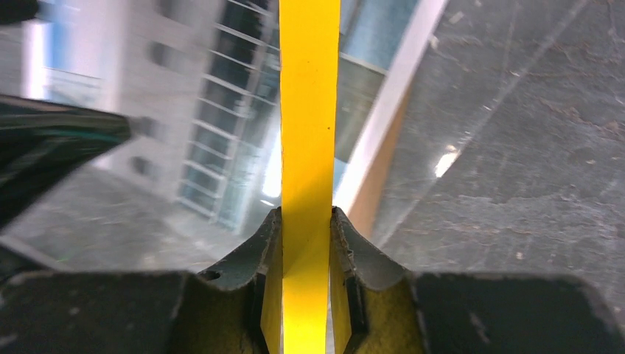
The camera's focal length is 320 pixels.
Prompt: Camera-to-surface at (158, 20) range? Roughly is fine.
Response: 0.23 metres

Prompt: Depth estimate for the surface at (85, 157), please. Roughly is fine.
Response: 0.14 metres

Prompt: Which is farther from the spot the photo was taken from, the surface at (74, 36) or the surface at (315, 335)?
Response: The surface at (74, 36)

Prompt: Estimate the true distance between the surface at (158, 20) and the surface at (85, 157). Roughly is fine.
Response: 0.14 metres

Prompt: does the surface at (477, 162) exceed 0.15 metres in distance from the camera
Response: Yes

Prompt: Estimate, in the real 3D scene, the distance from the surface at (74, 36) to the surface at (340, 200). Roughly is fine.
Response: 0.25 metres

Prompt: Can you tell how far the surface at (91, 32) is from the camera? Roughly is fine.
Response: 0.25 metres

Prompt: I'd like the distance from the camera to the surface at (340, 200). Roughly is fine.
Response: 0.24 metres

